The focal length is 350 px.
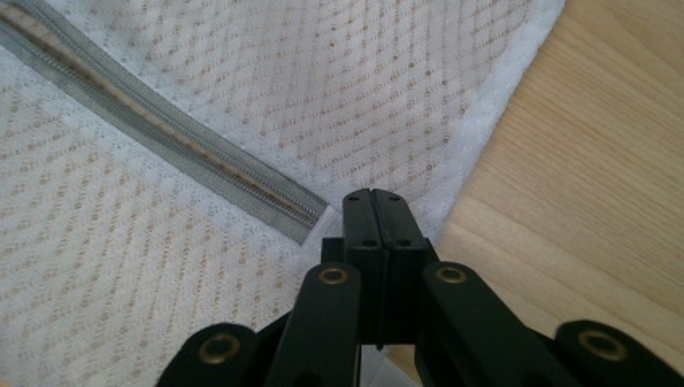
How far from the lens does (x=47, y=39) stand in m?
0.14

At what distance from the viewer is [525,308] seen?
132mm

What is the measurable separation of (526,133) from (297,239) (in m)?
0.11

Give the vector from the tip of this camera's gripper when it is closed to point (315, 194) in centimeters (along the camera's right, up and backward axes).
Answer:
(-1.8, 0.6, -1.8)

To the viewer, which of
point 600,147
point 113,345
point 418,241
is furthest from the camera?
point 600,147

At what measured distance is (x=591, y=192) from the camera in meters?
0.15

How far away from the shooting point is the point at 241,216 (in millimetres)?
137

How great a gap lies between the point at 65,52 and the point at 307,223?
0.12 metres

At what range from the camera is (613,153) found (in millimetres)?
152

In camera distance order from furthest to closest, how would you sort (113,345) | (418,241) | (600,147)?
(600,147) > (113,345) > (418,241)

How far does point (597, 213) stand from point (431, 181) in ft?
0.23

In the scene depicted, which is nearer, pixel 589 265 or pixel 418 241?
pixel 418 241

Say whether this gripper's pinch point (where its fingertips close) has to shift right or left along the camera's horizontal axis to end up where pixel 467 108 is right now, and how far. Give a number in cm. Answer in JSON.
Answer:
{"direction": "right", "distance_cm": 4.5}

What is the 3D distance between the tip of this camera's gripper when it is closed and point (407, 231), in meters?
0.03

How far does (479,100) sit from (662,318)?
110 millimetres

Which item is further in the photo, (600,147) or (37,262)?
(600,147)

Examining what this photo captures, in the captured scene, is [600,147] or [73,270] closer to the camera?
[73,270]

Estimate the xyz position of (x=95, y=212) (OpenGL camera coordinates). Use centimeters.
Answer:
(-9.3, -0.7, -13.2)

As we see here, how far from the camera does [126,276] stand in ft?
0.42

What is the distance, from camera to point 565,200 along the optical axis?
5.69 inches

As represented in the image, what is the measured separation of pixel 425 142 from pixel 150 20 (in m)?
0.12

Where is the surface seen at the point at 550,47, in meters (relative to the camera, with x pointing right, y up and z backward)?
(0.097, 0.068, -0.162)

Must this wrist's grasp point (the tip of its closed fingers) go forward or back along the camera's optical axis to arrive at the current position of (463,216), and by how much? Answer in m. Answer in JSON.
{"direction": "forward", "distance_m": 0.029}

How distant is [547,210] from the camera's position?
143 millimetres

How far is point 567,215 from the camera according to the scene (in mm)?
143

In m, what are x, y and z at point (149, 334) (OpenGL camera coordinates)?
(-0.068, -0.050, -0.123)
